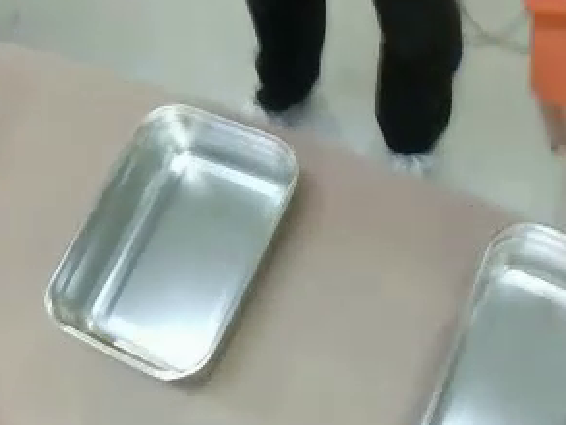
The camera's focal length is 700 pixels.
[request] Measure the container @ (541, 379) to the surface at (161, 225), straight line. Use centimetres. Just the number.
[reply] 30.4
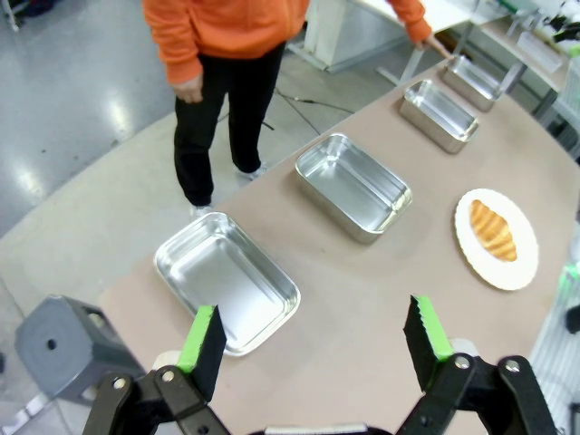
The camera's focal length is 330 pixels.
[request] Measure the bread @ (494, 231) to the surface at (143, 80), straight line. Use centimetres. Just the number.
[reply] 218.9
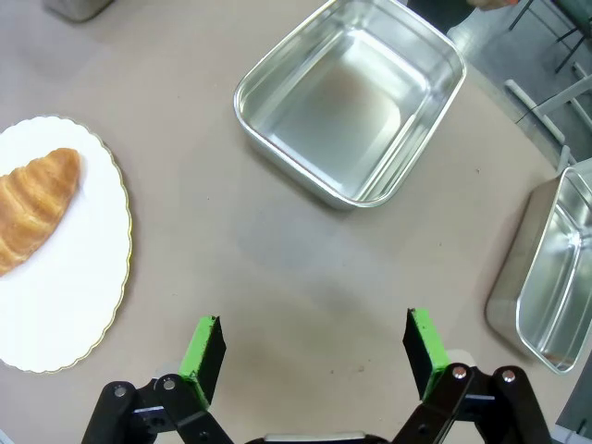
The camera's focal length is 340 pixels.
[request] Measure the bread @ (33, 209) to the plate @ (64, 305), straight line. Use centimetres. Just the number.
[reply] 7.9
